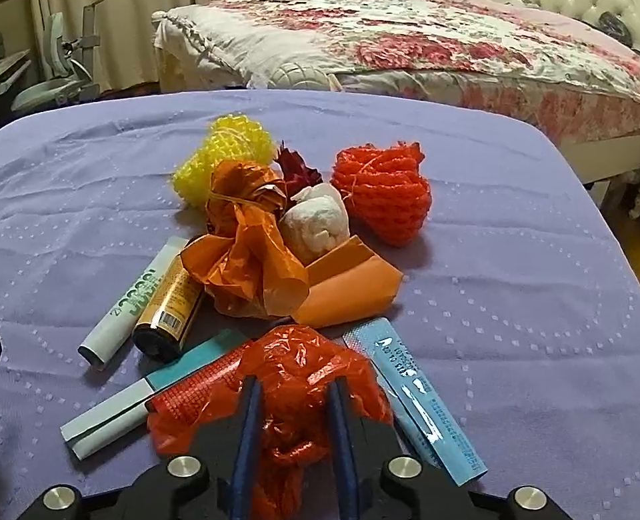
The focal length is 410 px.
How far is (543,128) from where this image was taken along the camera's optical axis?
0.870m

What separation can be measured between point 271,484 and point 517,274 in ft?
0.588

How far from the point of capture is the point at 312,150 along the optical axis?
33.5 centimetres

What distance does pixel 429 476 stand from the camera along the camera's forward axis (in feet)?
0.241

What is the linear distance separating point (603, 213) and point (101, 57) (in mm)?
2970

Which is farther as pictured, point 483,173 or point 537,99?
point 537,99

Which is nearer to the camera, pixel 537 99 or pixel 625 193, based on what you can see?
pixel 537 99

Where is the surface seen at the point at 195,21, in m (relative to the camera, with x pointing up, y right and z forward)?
(0.717, -0.358, 1.037)

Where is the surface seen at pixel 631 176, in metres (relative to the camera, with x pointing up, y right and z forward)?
(0.368, 1.285, 1.311)

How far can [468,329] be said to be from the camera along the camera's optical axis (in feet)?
0.622

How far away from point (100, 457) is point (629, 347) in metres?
0.267

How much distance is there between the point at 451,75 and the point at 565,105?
1.371 ft

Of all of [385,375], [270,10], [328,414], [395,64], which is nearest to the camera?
[328,414]

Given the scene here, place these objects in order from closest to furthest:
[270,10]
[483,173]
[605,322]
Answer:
1. [605,322]
2. [483,173]
3. [270,10]

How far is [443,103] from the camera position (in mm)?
698

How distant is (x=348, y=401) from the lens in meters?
0.103

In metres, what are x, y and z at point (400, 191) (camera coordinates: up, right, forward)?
(0.036, 0.043, 0.213)

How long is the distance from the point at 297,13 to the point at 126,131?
3.083 feet

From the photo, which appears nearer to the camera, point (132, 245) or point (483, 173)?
point (132, 245)

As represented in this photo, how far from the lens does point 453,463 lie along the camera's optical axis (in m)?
0.129

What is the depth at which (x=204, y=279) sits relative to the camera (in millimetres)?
179

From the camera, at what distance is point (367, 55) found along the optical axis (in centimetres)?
63.3

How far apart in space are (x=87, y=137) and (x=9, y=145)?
5.79 inches
